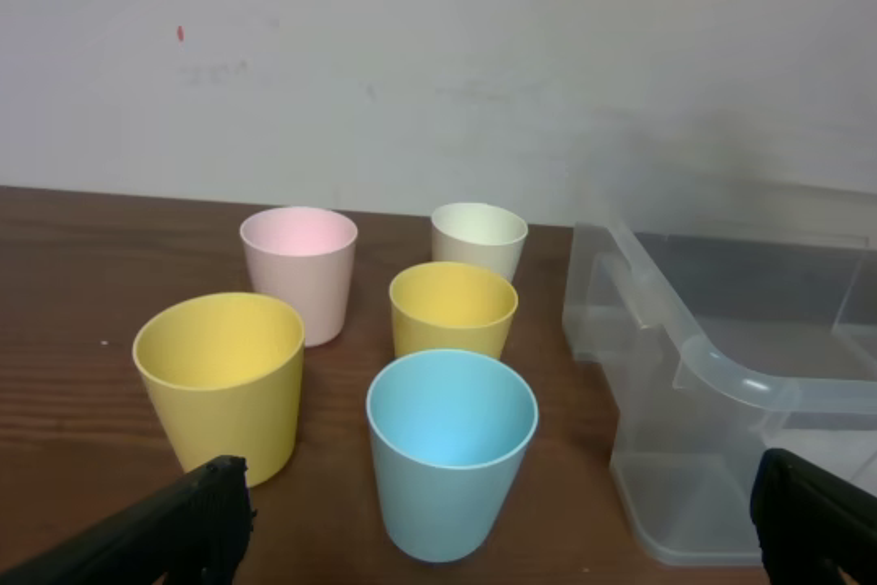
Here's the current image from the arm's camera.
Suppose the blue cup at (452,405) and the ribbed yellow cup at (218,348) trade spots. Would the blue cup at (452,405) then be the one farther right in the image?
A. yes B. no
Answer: B
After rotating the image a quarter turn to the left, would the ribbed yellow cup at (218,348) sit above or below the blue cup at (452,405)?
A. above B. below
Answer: B
